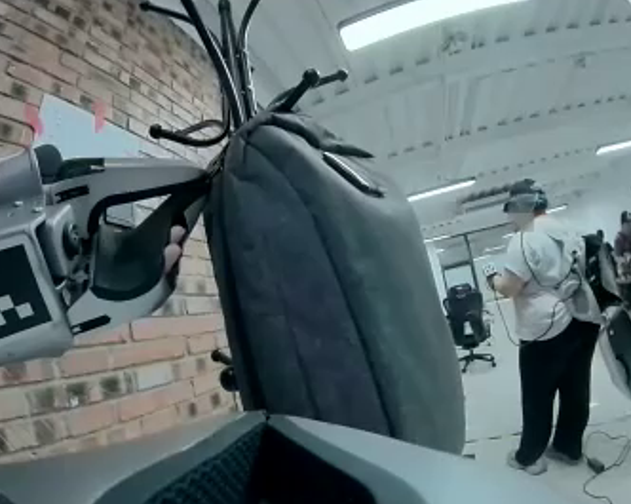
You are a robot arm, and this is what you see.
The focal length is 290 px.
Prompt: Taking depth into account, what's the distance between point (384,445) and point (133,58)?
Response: Approximately 121.9 cm

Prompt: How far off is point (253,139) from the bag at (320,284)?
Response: Approximately 12.6 cm

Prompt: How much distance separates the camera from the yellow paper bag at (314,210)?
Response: Not in this picture

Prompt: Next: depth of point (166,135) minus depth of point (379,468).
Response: Approximately 28.9 cm

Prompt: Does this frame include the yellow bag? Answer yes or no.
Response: No

